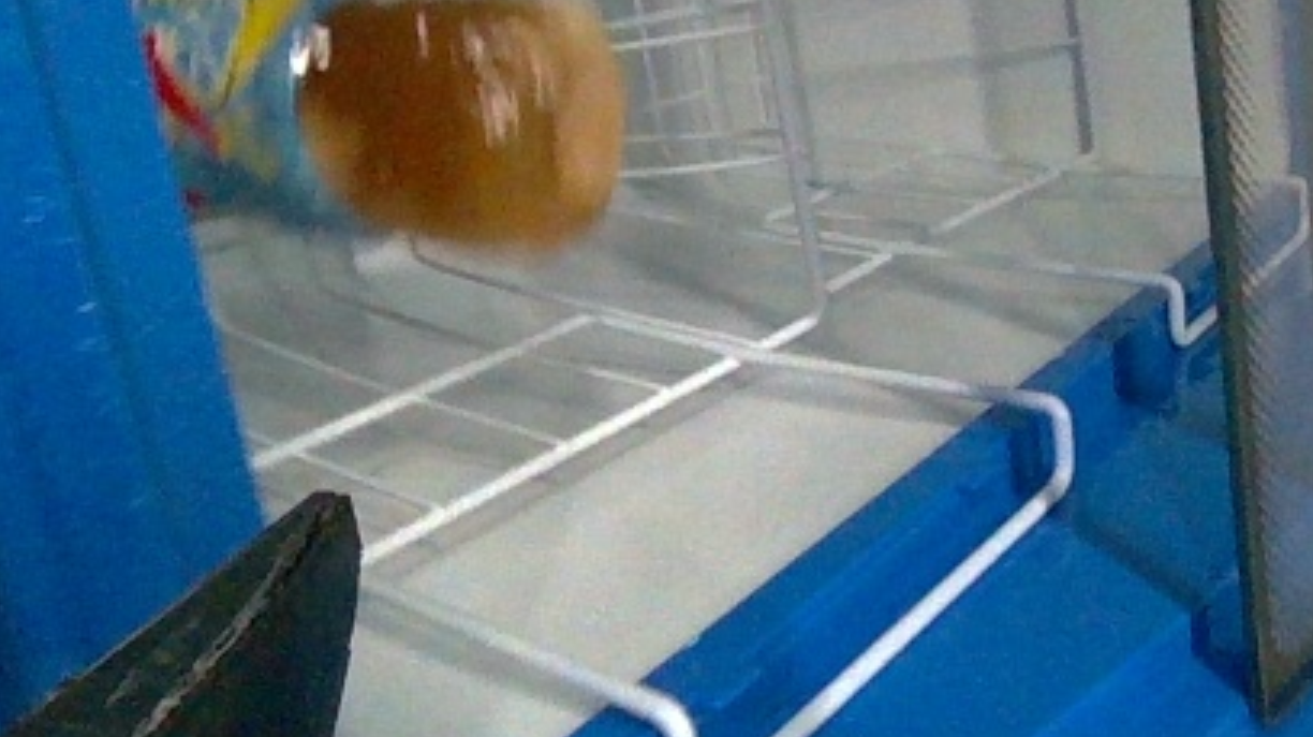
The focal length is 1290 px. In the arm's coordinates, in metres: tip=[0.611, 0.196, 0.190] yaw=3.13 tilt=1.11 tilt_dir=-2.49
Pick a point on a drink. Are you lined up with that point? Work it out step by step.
Drink: pixel (397, 111)
Spot straight below the gripper: (155, 462)
Error right in the picture ≈ 0.116 m
Error up in the picture ≈ 0.067 m
Picture right, in the arm's axes = (cos(yaw), sin(yaw)) = (cos(3.13), sin(3.13)) = (-1.000, 0.012)
Picture up, in the arm's axes = (-sin(yaw), cos(yaw)) = (-0.012, -1.000)
Move = error right × picture right + error up × picture up = 0.116 × (-1.000, 0.012) + 0.067 × (-0.012, -1.000) = (-0.117, -0.066) m
Goal = tip + move = (0.611, 0.196) + (-0.117, -0.066) = (0.494, 0.130) m
Distance to move = √((-0.117)² + (-0.066)²) = 0.134 m
Lined up (within 0.02 m)? 0.134 ≥ 0.02, so no
